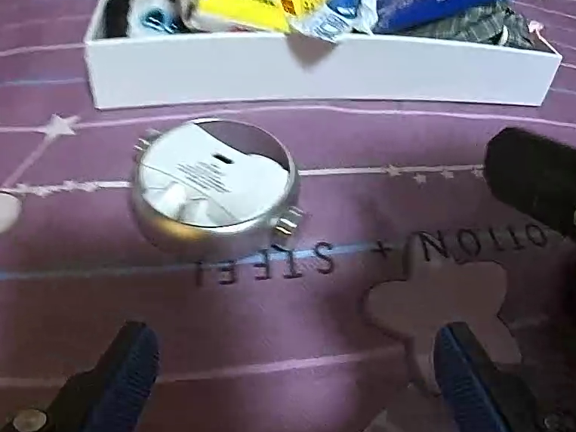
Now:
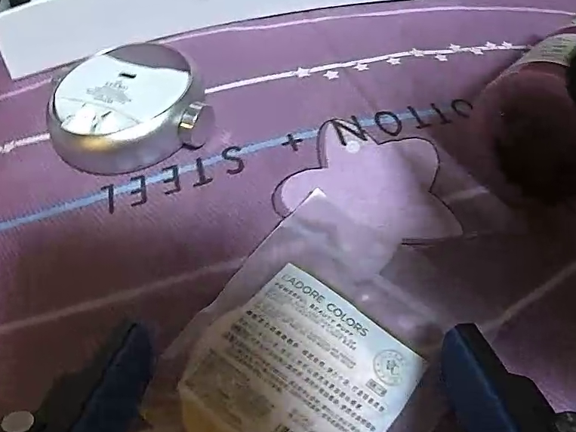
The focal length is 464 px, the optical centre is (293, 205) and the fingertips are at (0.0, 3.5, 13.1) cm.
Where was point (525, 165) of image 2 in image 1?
out of view
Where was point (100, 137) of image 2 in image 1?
[190, 226]
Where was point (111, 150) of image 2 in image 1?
[200, 239]
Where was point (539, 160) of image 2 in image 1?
out of view
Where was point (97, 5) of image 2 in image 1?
[201, 57]
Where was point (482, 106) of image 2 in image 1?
[553, 235]
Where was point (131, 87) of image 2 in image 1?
[228, 176]
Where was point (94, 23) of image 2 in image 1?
[194, 73]
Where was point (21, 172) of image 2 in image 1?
[101, 219]
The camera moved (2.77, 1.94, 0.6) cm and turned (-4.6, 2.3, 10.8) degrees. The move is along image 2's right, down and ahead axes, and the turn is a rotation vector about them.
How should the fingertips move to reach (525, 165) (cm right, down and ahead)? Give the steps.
Match in image 1: out of view, so can't triangulate
Depth by eye ≈ 14.0 cm
Right of the camera ≈ 7.7 cm
Down from the camera ≈ -1.3 cm
Offset = (right, down, depth) - fingertips = (7.7, -1.3, 14.0) - (0.0, 3.5, 13.1) = (7.7, -4.8, 0.9) cm
Would the fingertips close on that exact spot? no
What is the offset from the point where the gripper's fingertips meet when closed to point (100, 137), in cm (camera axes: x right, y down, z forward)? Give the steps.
Match in image 1: (190, 226)
Lens distortion: too large to triangulate
Depth by eye ≈ 15.0 cm
Right of the camera ≈ -6.7 cm
Down from the camera ≈ -2.4 cm
Offset = (right, down, depth) - fingertips = (-6.7, -2.4, 15.0) - (0.0, 3.5, 13.1) = (-6.7, -5.9, 1.9) cm
Would the fingertips close on that exact spot? no
